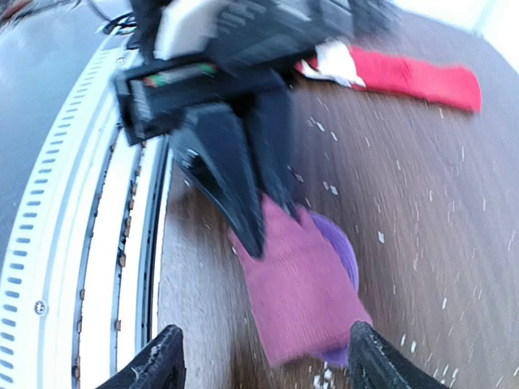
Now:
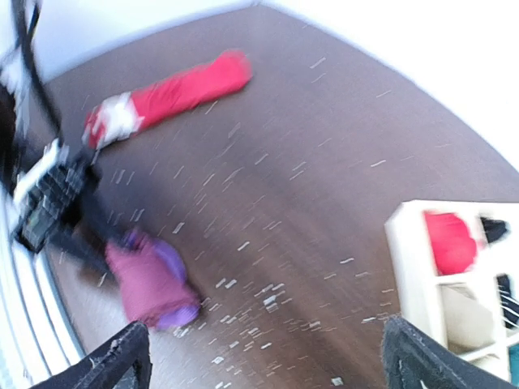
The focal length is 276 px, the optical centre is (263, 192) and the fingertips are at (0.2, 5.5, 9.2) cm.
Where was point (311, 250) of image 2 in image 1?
[501, 340]
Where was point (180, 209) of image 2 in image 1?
[384, 213]
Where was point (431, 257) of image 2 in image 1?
out of view
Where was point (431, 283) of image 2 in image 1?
out of view
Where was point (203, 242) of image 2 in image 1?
[406, 272]
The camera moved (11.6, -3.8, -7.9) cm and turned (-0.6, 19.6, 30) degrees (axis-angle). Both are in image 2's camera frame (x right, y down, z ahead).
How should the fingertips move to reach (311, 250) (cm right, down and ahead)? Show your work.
Match in image 1: (501, 340)
Lens distortion: too large to triangulate
Estimated depth ≈ 28.3 cm
Right of the camera ≈ 5.1 cm
Down from the camera ≈ 6.0 cm
Offset = (right, down, depth) − fingertips = (5.1, 6.0, 28.3) − (0.2, 5.5, 9.2) = (4.9, 0.5, 19.1) cm
Would closing now pinch that exact spot? no
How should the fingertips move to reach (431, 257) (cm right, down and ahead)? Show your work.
Match in image 1: out of view, so can't triangulate
Estimated depth ≈ 24.6 cm
Right of the camera ≈ 17.5 cm
Down from the camera ≈ 6.7 cm
Offset = (right, down, depth) − fingertips = (17.5, 6.7, 24.6) − (0.2, 5.5, 9.2) = (17.3, 1.2, 15.4) cm
Would closing now pinch that exact spot? no
